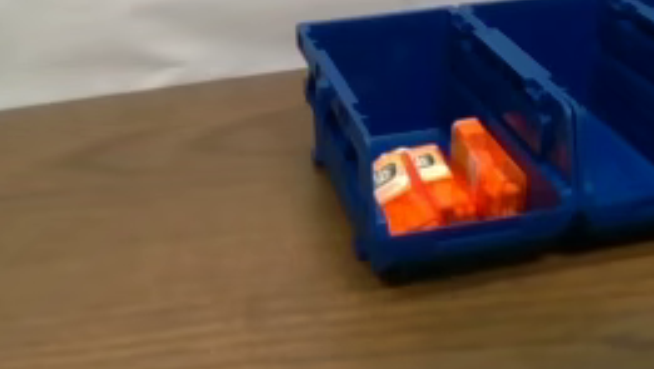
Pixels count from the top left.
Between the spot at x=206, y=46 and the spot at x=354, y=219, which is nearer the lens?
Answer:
spot at x=354, y=219
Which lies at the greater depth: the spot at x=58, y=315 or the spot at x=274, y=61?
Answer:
spot at x=274, y=61
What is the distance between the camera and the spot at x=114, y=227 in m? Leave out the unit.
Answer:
0.454
